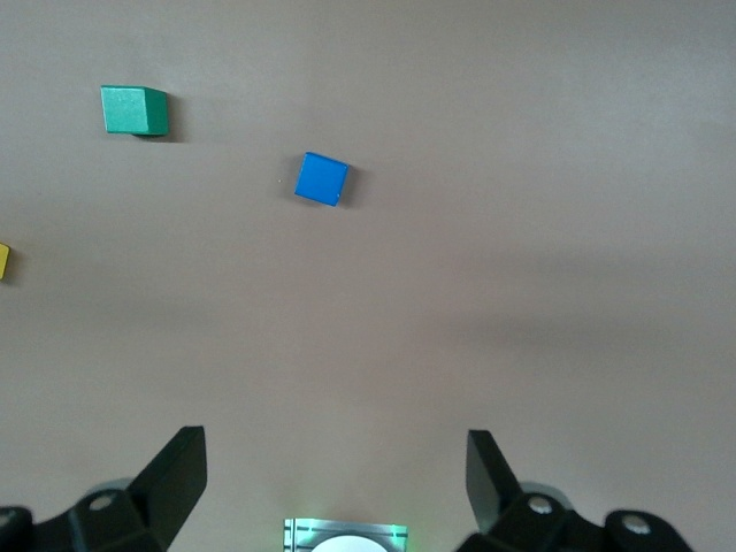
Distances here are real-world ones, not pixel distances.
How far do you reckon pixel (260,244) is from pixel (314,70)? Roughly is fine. Just about 0.22 metres.
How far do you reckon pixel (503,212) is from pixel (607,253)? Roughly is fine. Just about 0.15 metres.
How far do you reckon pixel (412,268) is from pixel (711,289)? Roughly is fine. Just about 0.39 metres.
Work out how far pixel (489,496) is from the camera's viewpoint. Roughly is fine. About 0.12 metres.
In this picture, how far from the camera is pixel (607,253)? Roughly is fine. The camera is 0.57 metres from pixel (607,253).
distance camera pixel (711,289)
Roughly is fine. About 0.58 metres.
